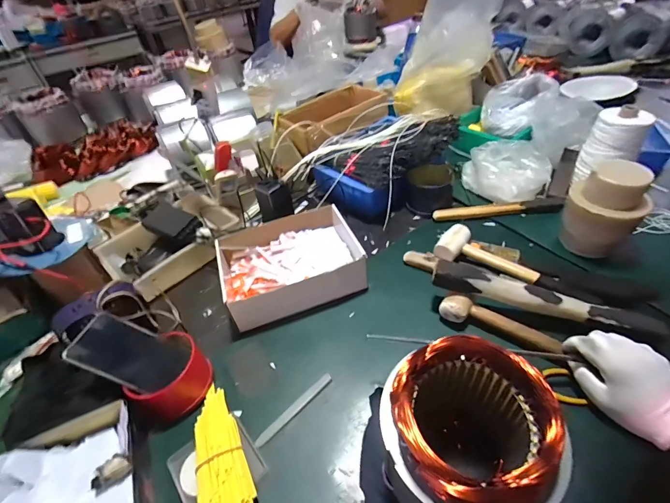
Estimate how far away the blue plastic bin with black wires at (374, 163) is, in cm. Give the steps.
Edge pixels: (351, 214), (450, 115)
Physical size across the line of sight ~ 32.8 cm
Size in pixels = sqrt((450 - 351)**2 + (214 - 115)**2) = 140 px
Focal length ~ 340 px
Distance from the camera = focal length * physical size / size in pixels = 340 * 32.8 / 140 = 79.7 cm
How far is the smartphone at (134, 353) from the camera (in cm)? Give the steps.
Edge pixels: (77, 335), (181, 373)
Physical size across the line of sight ~ 15.6 cm
Size in pixels = sqrt((181 - 77)**2 + (373 - 335)**2) = 111 px
Distance from the camera = focal length * physical size / size in pixels = 340 * 15.6 / 111 = 47.8 cm
